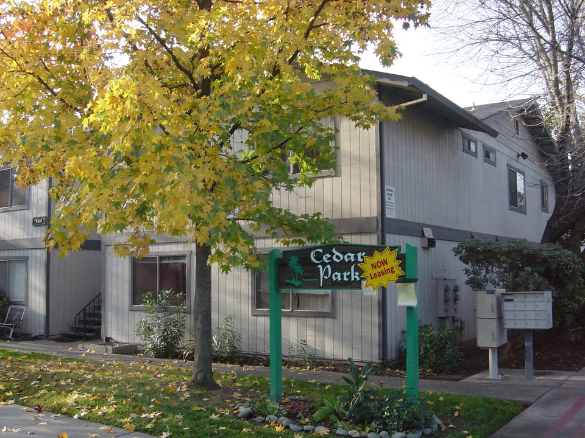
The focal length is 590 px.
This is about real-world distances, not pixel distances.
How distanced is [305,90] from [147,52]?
2185mm

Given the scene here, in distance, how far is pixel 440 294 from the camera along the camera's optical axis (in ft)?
41.5

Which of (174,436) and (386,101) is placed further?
(386,101)

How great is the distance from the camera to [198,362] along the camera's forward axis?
8.58 meters

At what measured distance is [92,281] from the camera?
1753 centimetres

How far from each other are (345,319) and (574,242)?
776 cm

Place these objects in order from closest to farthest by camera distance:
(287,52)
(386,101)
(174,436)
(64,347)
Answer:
(174,436) → (287,52) → (386,101) → (64,347)

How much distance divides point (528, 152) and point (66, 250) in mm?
17371

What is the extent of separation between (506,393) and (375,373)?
237 cm

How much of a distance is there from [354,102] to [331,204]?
3215 mm

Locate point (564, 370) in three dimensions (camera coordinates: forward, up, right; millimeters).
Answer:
(10781, -2794, 5000)

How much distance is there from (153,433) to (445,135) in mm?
10148

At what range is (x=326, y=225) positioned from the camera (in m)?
8.79

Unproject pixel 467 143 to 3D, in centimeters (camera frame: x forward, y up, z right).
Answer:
(1555, 201, 465)

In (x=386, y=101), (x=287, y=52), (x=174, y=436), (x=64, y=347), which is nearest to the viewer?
(x=174, y=436)

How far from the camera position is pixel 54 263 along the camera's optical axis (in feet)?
54.7

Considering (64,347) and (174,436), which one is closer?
(174,436)

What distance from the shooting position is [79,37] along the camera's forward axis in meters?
8.88

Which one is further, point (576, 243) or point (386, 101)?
point (576, 243)

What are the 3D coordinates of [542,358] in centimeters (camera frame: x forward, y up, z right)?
(1216, -289, 518)

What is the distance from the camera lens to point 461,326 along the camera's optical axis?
529 inches

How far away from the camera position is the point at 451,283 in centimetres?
1320

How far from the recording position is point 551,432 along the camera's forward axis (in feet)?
21.7
